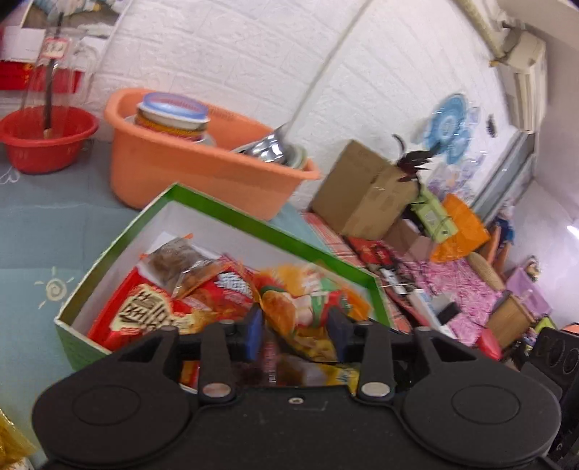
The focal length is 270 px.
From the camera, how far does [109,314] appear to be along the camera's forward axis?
15.7cm

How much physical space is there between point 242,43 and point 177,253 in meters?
0.43

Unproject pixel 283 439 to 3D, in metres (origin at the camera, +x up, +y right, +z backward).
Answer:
(-0.040, -0.003, -0.046)

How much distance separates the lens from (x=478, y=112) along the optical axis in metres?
0.94

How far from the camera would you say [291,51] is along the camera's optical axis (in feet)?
1.49

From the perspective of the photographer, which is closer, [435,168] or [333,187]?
[333,187]

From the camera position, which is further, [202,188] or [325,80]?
[325,80]

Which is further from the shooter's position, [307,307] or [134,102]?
[134,102]

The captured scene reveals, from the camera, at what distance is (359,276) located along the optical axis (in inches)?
13.23

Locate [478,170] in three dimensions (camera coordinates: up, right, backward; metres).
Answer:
(0.494, 1.163, -1.388)

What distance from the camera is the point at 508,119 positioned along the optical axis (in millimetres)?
1169

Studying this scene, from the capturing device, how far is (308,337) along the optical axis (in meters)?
0.15

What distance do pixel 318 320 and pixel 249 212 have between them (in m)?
0.26

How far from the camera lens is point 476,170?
1366mm

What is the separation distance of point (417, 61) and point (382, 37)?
179mm

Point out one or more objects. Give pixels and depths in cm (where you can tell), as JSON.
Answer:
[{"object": "orange snack bag", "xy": [304, 300], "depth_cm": 15.0}, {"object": "open green box", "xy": [253, 216]}, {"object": "cardboard box", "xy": [362, 191], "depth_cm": 69.8}, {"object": "orange basin", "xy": [203, 169], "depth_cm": 28.4}, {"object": "red bowl", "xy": [43, 140]}]

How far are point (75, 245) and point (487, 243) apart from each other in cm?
291.0

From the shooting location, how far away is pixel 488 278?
1.47 m
